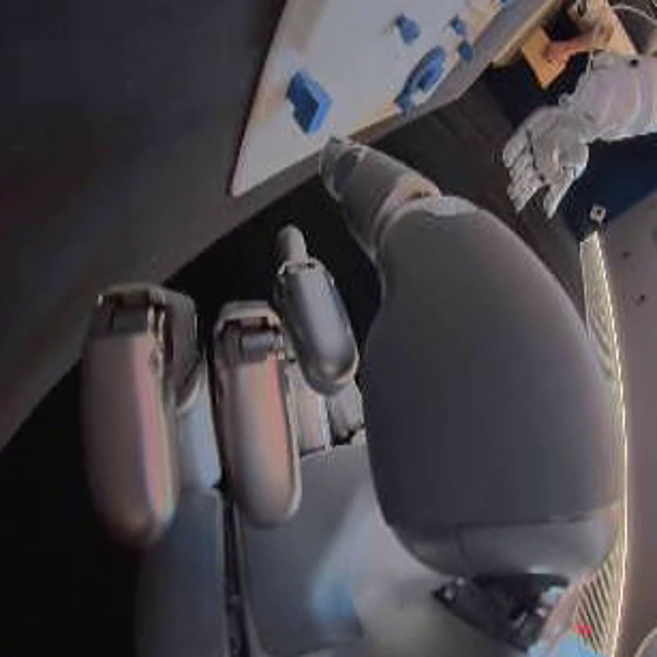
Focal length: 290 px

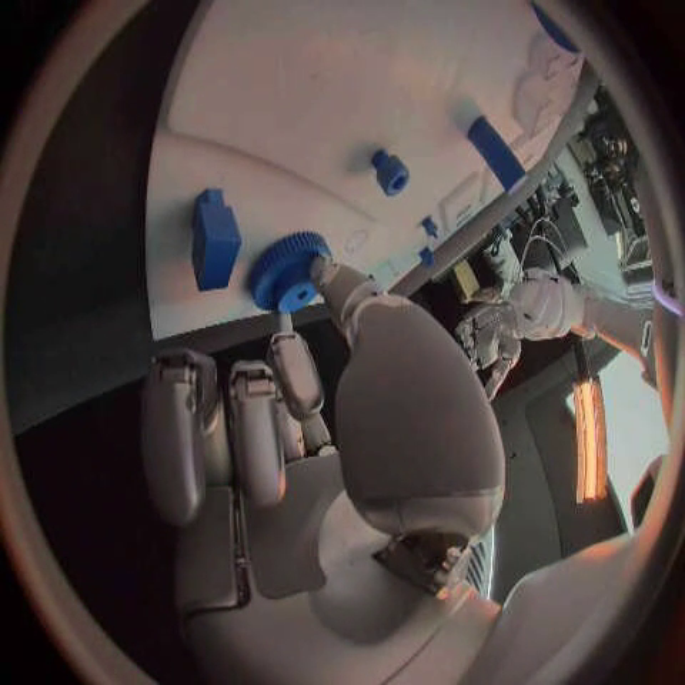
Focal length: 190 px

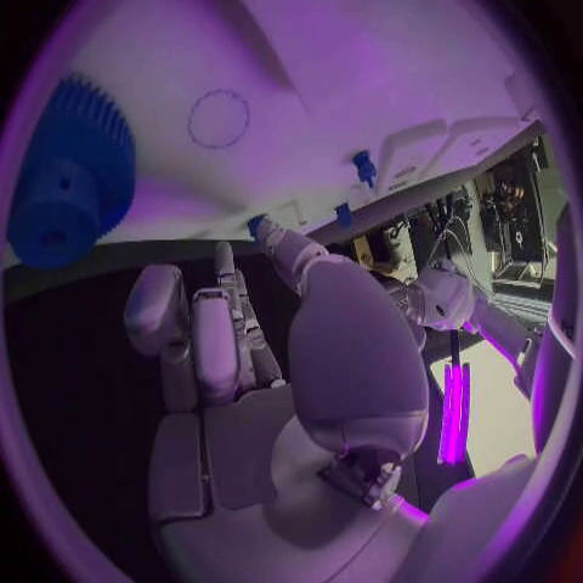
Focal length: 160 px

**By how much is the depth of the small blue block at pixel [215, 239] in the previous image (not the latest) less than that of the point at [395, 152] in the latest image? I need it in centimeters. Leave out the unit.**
3.8

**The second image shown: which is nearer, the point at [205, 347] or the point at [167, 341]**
point at [167, 341]

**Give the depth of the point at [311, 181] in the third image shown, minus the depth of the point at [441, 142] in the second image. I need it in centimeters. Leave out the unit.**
4.3

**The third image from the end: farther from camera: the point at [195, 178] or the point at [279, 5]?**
point at [195, 178]

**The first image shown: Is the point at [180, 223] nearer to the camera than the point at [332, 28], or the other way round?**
point at [332, 28]

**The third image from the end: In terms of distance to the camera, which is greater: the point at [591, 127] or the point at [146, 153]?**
point at [591, 127]

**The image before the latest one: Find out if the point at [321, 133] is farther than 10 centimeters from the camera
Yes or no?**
No.

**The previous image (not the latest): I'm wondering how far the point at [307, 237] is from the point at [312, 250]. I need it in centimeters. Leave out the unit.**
0.7

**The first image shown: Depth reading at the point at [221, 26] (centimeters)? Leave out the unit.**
8.9

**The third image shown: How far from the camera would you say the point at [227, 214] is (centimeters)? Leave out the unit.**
11.6

